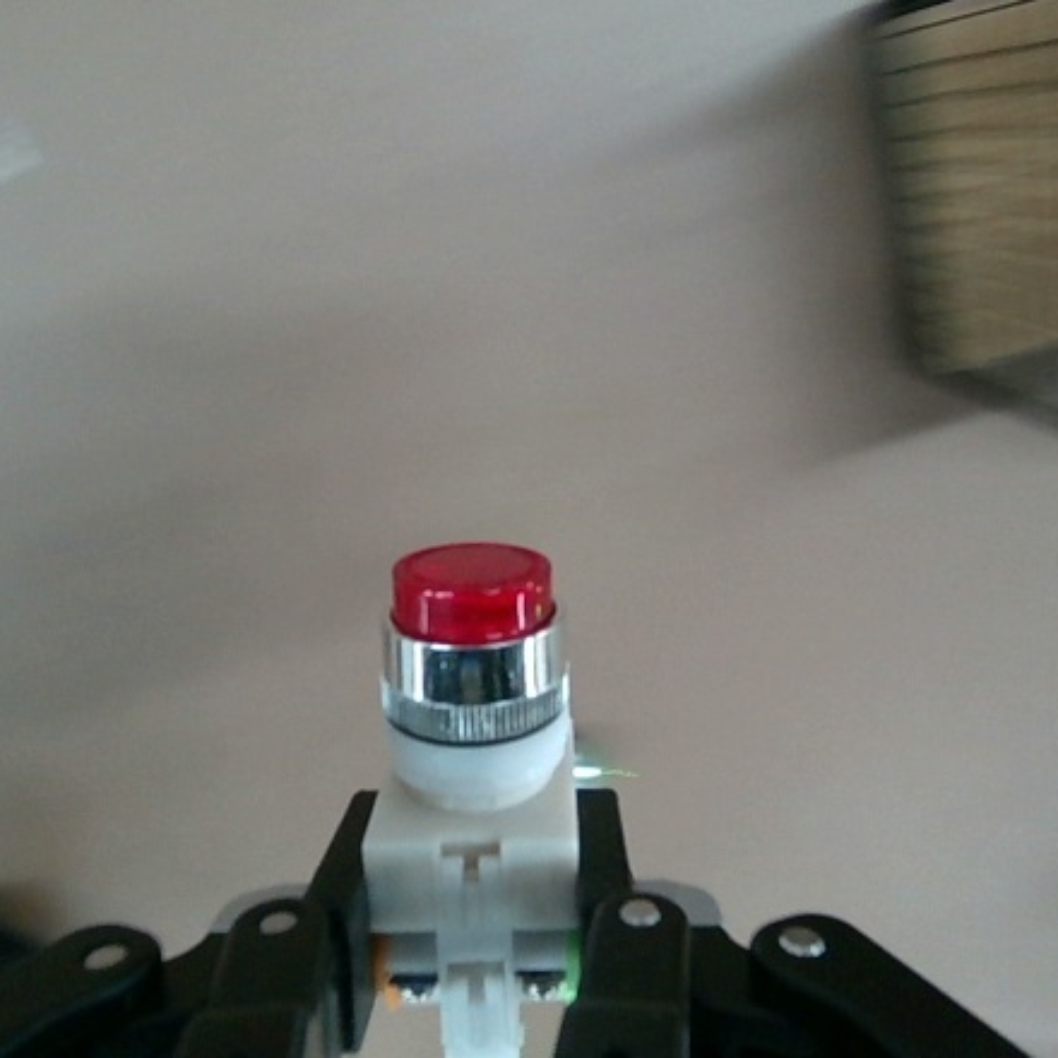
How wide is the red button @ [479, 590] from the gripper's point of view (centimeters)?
2.4cm
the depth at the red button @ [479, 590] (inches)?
5.3in
